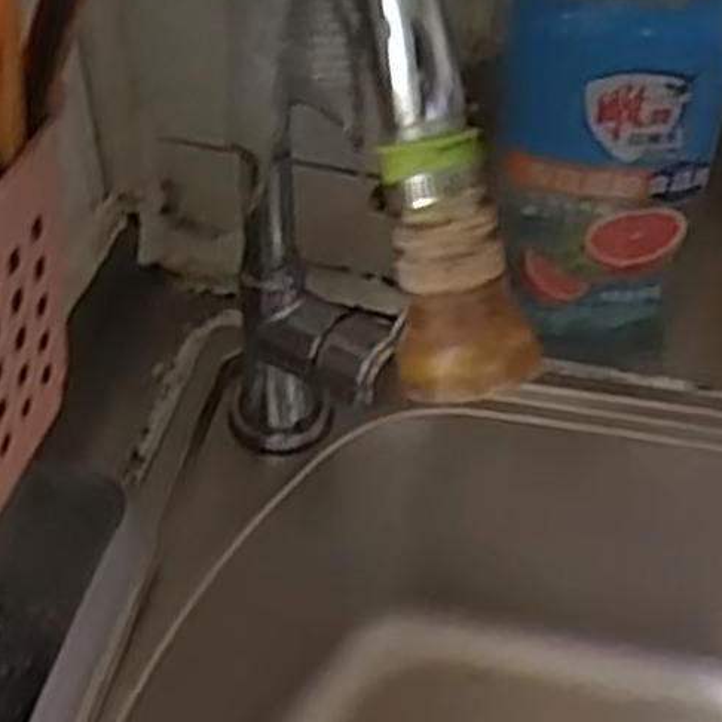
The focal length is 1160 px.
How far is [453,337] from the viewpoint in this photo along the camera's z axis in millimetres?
316

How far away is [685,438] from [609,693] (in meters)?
0.181

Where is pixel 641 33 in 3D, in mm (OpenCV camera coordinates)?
(124, -145, 508)

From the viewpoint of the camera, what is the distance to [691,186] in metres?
0.569

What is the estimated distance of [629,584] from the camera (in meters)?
0.715

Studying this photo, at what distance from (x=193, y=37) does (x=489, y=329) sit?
32.8 cm

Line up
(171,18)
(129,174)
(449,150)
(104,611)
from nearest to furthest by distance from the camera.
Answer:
(449,150) → (104,611) → (171,18) → (129,174)

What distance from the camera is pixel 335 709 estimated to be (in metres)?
0.693

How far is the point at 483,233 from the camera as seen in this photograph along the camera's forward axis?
12.29 inches

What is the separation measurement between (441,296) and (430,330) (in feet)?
0.034

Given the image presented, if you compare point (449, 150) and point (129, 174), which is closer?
point (449, 150)

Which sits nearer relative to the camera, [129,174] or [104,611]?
[104,611]

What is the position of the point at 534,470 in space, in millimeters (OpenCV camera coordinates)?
(103, 65, 697)

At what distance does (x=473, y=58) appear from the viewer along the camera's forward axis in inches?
29.92

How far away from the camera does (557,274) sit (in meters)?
0.609

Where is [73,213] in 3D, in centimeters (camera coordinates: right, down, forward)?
(-15.4, -7.9, 61.9)

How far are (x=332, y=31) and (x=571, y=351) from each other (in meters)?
0.316

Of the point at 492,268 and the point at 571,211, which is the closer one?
the point at 492,268

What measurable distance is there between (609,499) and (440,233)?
1.396 feet

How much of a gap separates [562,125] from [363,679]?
0.344 meters

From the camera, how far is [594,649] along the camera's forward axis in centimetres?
69.5

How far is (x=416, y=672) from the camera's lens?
2.297 feet

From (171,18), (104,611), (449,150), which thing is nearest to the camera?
(449,150)
